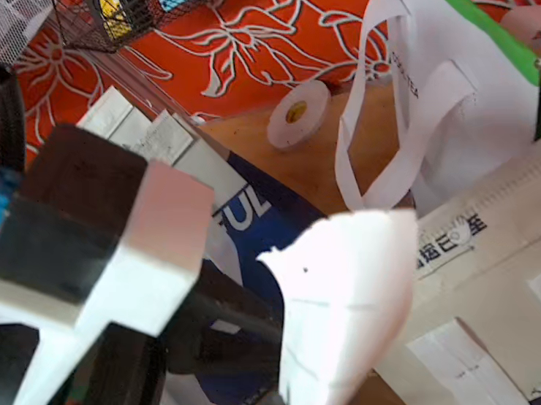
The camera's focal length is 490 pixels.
Which of the spot at (121,319) or the spot at (193,32) is the shorter distance from the camera? spot at (121,319)
Less than 10 inches from the camera: is that where the spot at (430,336) is? (Y/N) Y
What's the camera depth reading for the spot at (291,140), in inches? Number only. 29.1
Report the depth value at the spot at (68,63). (Unit: inches) Number only. 36.3
Which sits in front relative to the camera, the spot at (172,157) or the spot at (503,59)? spot at (503,59)
What's the as-the-crow-flies distance from the spot at (291,140) to the spot at (503,59), in inches? Number only. 22.0
